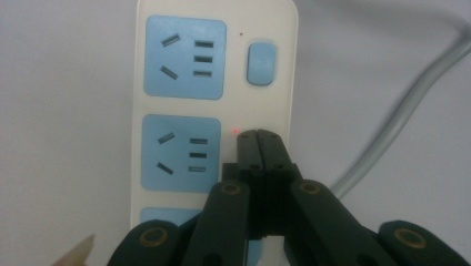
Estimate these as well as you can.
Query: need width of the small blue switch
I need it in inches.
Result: 0.5 inches.
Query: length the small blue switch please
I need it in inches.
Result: 0.7 inches.
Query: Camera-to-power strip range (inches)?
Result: 4.1 inches.
